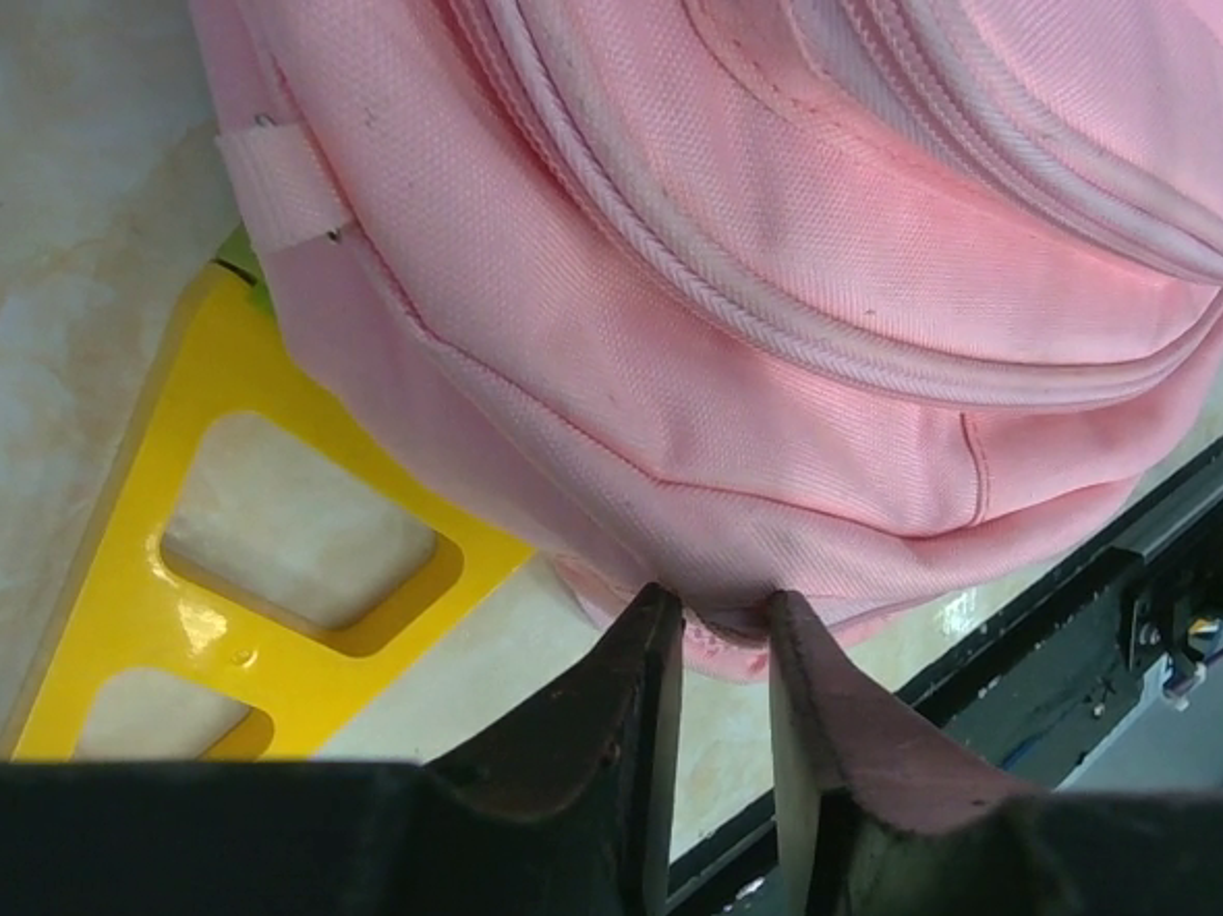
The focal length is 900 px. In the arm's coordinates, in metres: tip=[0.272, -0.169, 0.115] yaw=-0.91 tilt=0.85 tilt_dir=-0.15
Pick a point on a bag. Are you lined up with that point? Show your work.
Bag: pixel (757, 278)
Where the gripper would land if it went straight down: (719, 613)
Offset right in the image ≈ -0.003 m
Offset up in the image ≈ 0.055 m
Image right, in the arm's axes = (cos(yaw), sin(yaw)) = (cos(-0.91), sin(-0.91)) = (0.614, -0.790)
Image up, in the arm's axes = (-sin(yaw), cos(yaw)) = (0.790, 0.614)
Move = offset right × image right + offset up × image up = -0.003 × (0.614, -0.790) + 0.055 × (0.790, 0.614) = (0.042, 0.036) m
Goal = tip + move = (0.272, -0.169) + (0.042, 0.036) = (0.314, -0.133) m
Distance to move = √(0.042² + 0.036²) = 0.055 m
Lined up (within 0.02 m)? 0.055 ≥ 0.02, so no
